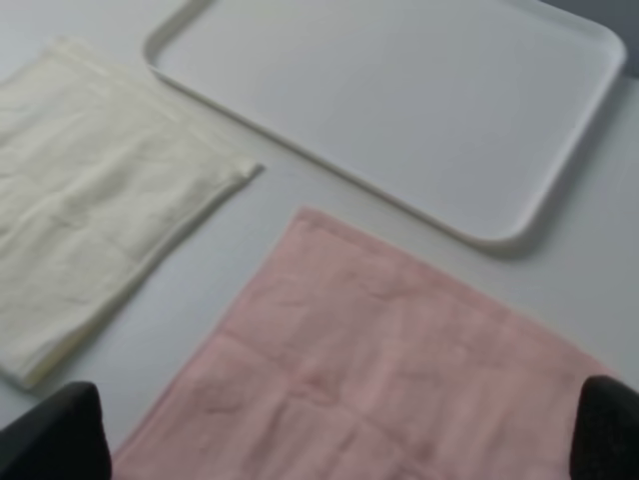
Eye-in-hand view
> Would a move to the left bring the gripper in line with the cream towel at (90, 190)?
yes
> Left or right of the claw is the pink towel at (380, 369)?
right
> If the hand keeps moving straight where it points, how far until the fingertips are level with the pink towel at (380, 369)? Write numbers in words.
two hundred twenty-six millimetres
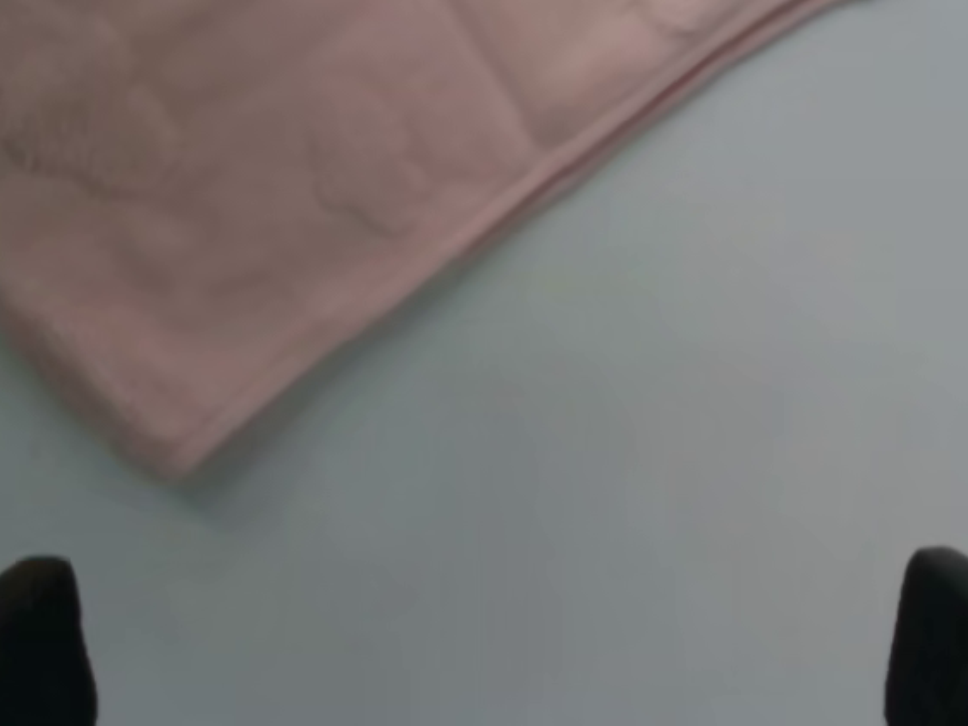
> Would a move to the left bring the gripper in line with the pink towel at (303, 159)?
yes
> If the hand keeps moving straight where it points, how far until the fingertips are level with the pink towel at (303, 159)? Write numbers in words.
one hundred thirty-three millimetres
